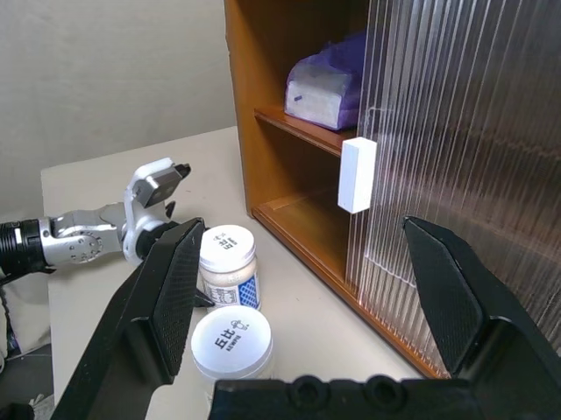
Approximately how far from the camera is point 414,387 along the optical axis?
0.06 metres

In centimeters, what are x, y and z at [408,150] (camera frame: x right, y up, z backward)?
(8.4, 3.7, -21.7)

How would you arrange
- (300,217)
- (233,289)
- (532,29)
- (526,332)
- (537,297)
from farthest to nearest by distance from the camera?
(300,217) → (233,289) → (537,297) → (532,29) → (526,332)

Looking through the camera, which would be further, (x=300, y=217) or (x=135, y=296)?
(x=300, y=217)

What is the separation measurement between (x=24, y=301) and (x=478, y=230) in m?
1.22

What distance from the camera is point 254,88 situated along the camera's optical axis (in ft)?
1.23

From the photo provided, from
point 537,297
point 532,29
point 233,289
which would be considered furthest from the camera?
point 233,289

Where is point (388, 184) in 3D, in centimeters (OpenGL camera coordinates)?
(7.8, 1.7, -23.9)

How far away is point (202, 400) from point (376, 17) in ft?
0.97

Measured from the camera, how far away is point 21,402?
873 mm

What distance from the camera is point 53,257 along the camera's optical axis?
35.4cm

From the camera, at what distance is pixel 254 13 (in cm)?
34.4

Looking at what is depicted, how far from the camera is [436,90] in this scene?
190 mm

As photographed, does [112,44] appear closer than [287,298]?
No

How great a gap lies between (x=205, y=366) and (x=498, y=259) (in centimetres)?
17.6

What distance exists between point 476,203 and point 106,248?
35.1 centimetres

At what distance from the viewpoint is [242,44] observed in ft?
1.15

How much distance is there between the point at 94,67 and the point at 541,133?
0.94 meters

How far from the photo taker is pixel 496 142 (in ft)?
0.57

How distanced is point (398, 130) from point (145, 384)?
0.657ft

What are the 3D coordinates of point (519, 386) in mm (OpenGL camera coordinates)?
(45, -33, -64)

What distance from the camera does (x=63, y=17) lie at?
784mm

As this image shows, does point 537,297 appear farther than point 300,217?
No
